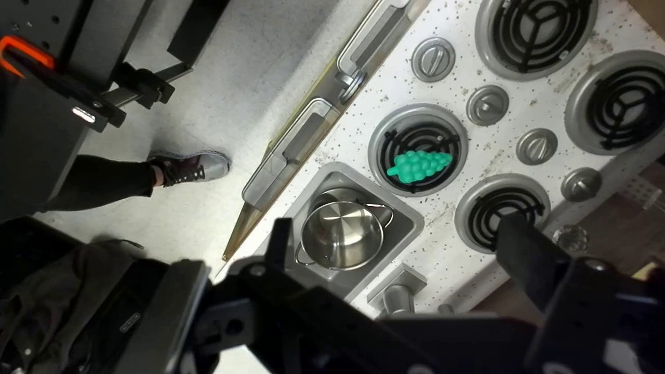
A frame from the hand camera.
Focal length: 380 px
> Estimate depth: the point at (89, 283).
104.7 centimetres
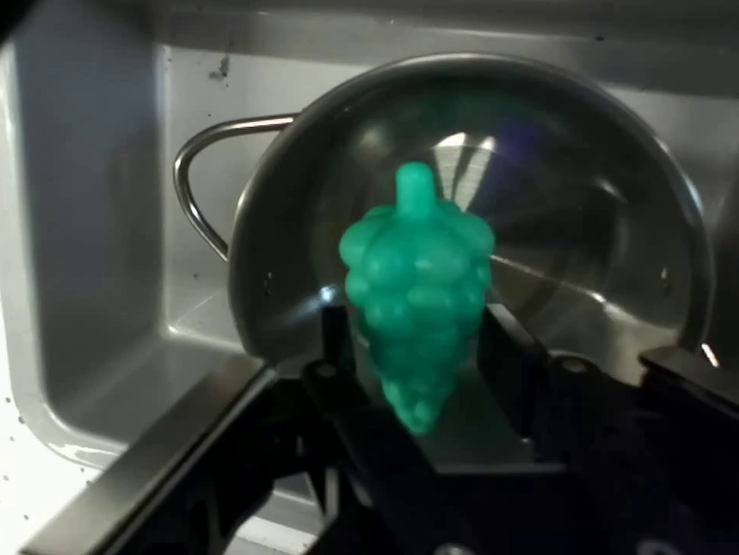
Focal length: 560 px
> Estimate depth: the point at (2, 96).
16.4 centimetres
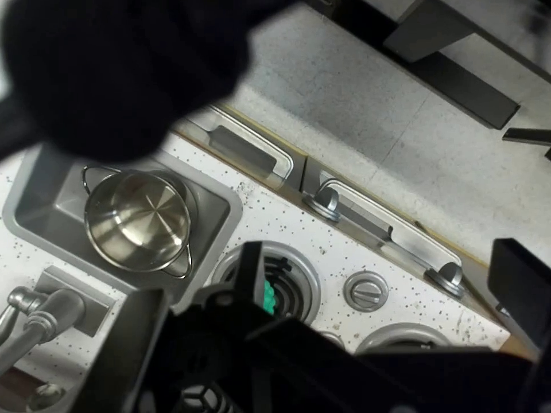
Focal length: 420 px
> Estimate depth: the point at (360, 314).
50.5 centimetres
